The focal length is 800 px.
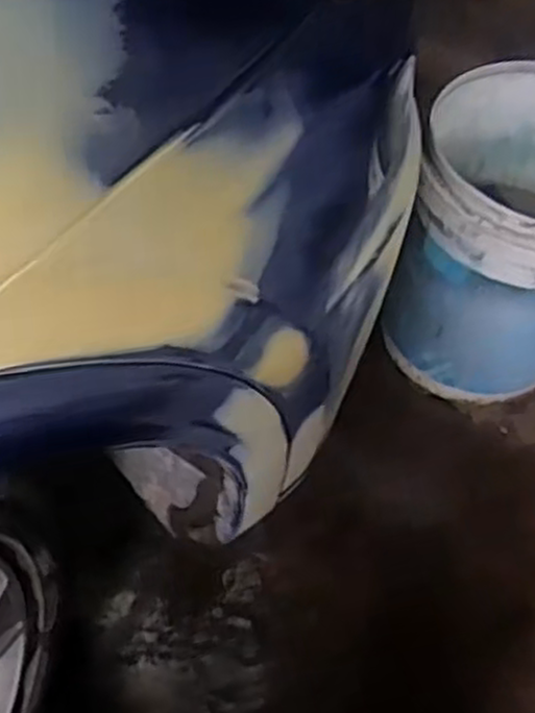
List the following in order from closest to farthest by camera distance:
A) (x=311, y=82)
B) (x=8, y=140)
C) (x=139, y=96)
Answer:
1. (x=8, y=140)
2. (x=139, y=96)
3. (x=311, y=82)

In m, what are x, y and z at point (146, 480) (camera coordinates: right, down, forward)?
(-0.112, 0.115, 0.736)

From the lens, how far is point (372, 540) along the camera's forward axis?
1.043 metres

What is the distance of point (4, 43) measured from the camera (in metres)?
0.206

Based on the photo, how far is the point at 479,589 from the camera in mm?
1014

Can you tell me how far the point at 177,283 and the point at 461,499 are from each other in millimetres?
833

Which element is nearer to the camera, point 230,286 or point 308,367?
point 230,286

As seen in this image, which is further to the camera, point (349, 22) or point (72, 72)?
point (349, 22)

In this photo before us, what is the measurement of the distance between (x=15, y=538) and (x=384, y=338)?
27.46 inches

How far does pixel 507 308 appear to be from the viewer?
0.981m

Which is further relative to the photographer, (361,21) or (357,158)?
(357,158)

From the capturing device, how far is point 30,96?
0.710 ft

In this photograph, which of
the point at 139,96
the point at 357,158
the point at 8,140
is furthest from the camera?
the point at 357,158

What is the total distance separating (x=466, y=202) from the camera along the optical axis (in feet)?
2.933

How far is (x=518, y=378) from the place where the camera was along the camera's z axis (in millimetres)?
1090

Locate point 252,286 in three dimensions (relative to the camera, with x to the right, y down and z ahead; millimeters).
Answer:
(-6, -30, 346)

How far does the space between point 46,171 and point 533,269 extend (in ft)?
2.550

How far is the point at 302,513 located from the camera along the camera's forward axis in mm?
1035

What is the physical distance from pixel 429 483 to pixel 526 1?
1.111 metres

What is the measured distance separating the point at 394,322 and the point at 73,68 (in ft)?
3.002

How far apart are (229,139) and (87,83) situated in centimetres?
7.4

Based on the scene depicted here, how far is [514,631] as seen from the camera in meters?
0.990

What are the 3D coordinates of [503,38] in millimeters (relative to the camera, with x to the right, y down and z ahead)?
(486, -656, 1744)
